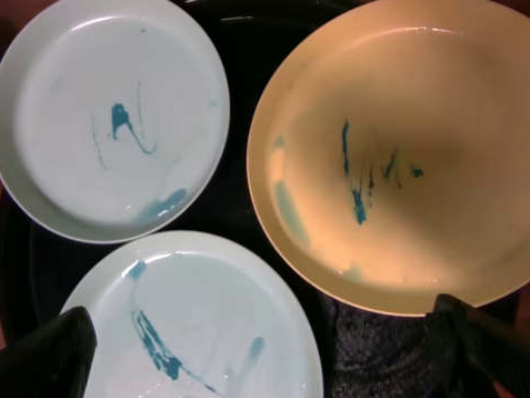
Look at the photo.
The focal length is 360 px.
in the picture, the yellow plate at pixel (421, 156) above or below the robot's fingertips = above
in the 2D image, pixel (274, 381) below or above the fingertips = below
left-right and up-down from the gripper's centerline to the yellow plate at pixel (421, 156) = right 10 cm, up 0 cm
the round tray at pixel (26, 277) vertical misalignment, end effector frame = down 10 cm
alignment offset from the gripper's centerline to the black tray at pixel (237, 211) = left 1 cm, down 4 cm
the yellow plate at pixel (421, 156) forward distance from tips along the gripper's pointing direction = 14 cm
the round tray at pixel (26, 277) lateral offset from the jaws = left 18 cm
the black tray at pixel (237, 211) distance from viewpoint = 26 cm
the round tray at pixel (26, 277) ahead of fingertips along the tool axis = 16 cm
